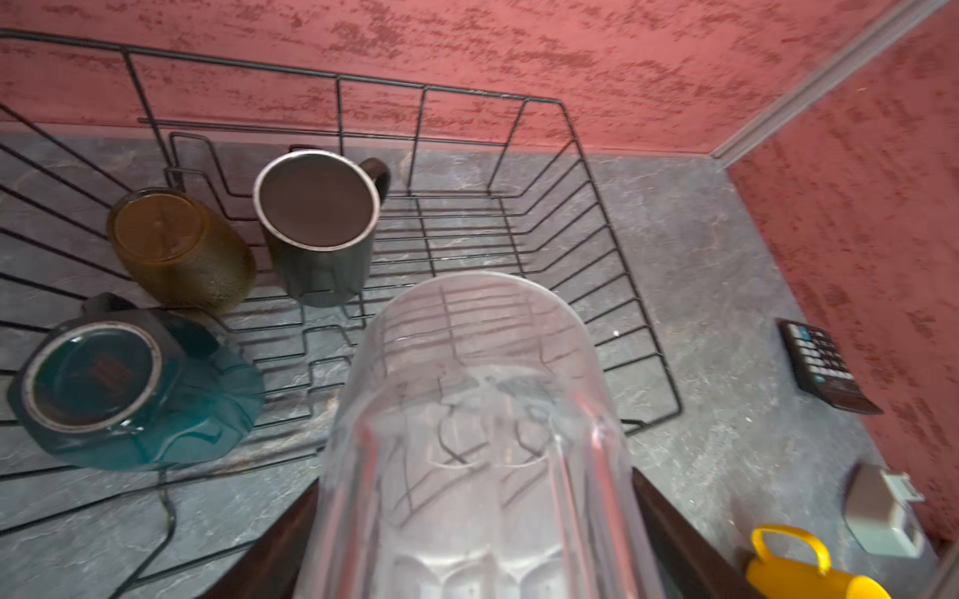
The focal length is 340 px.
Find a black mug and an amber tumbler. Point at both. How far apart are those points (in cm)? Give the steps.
Black mug: at (322, 243), depth ≈ 22.5 cm
Amber tumbler: at (183, 248), depth ≈ 21.3 cm
Difference in the image plane ≈ 8.3 cm
Depth difference = 22.5 - 21.3 = 1.2 cm
Distance = √(difference in the image plane² + depth difference²) = √(8.3² + 1.2²) = 8.4 cm
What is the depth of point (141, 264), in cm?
20.5
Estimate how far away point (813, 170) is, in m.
0.632
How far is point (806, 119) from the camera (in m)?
0.631
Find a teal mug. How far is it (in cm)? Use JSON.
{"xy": [131, 395], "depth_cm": 15.3}
